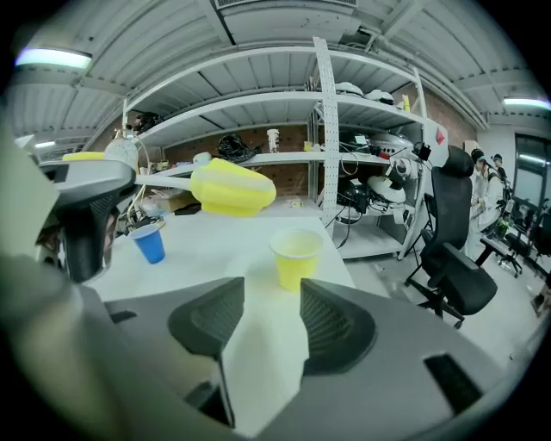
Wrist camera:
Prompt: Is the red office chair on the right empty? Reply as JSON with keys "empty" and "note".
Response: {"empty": true, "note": "The office chair on the right is black, not red."}

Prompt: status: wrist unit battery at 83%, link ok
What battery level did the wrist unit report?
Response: The wrist unit reported its battery at 83%.

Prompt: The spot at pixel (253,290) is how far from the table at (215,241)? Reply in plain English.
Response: In the real scene, the table at (215,241) and the spot at pixel (253,290) are separated by 19.6 cm, point to point.

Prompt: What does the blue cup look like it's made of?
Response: It looks like it's made of plastic or paper.

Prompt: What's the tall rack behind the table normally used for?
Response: storing equipment and supplies

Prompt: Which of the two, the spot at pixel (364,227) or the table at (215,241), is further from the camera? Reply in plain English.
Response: Comparing the table at (215,241) and the spot at pixel (364,227), the more distant object is the spot at pixel (364,227).

